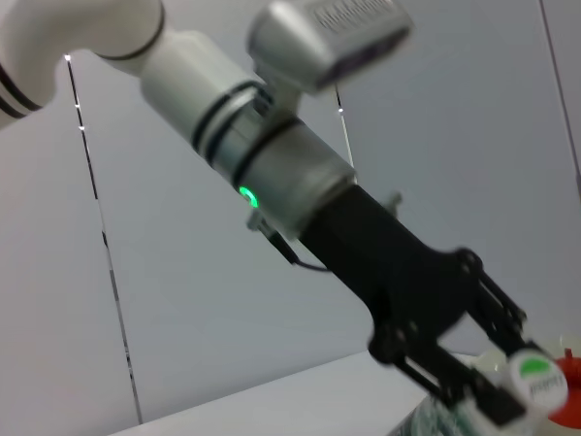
Is pixel 171,329 more distant from the camera than 60 cm? Write 1 for yes and 0 for no.
1
Where along the depth axis is pixel 338,391, counting from the camera?
I'd say 76.4 cm.
Nearer to camera: pixel 580,220, or pixel 496,268?
Pixel 580,220 is closer to the camera.
Say whether pixel 491,219 sits closer to the lens than pixel 108,117 does. Write 1 for yes and 0 for no.
1
depth of pixel 462,78
Its depth is about 72.7 cm.
Determine the distance from pixel 491,219 to pixel 108,117.
Approximately 54.0 cm.
